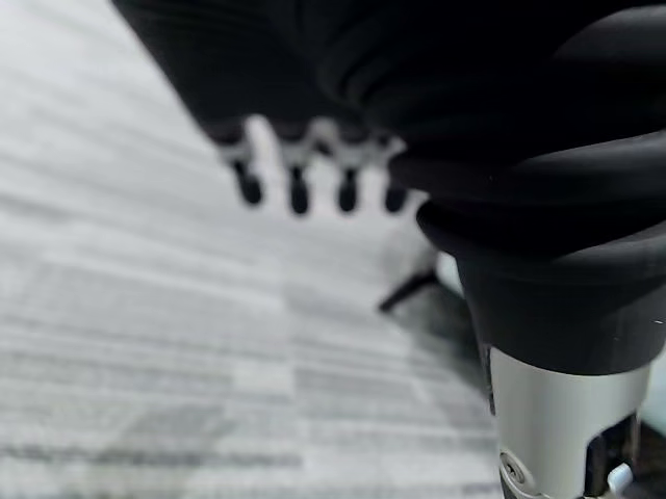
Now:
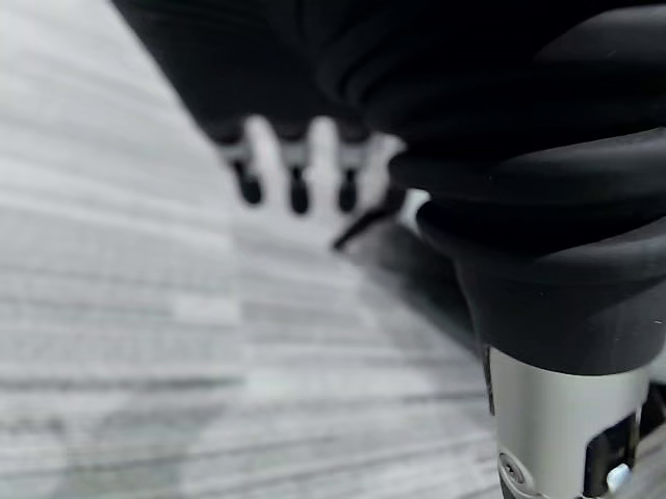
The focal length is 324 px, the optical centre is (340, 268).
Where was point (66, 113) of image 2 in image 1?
[146, 183]
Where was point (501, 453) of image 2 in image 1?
on the gripper
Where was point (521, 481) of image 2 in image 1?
on the gripper
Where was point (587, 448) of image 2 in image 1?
on the gripper
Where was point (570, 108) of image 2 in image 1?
on the gripper
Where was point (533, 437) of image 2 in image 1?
on the gripper
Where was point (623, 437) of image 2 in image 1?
on the gripper
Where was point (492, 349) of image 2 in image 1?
on the gripper
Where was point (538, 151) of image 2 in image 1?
on the gripper
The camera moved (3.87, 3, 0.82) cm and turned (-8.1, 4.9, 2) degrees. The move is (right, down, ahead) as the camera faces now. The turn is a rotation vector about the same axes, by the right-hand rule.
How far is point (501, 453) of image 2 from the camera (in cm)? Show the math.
Match in image 1: it moves with the camera, so can't triangulate
Depth by eye: about 11.1 cm
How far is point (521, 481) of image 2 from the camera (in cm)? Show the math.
Match in image 1: it moves with the camera, so can't triangulate
Depth by eye: about 10.6 cm
